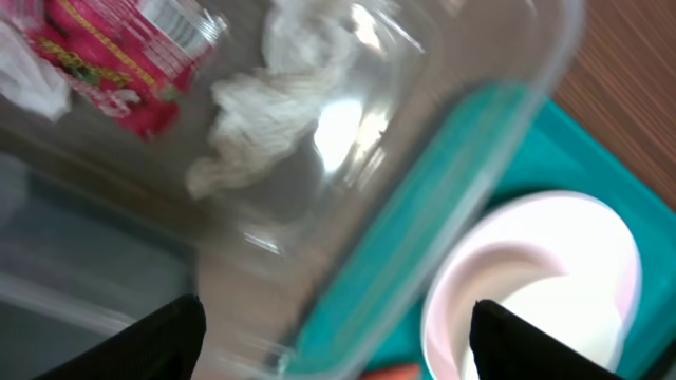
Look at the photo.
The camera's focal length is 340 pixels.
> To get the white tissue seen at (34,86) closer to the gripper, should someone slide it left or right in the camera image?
right
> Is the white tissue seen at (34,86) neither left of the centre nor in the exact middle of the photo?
no
